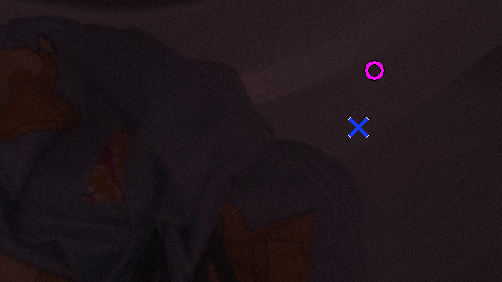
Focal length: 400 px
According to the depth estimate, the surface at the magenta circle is 280 mm from the camera.
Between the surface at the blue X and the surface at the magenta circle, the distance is 67 mm.
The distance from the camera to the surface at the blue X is 336 mm.
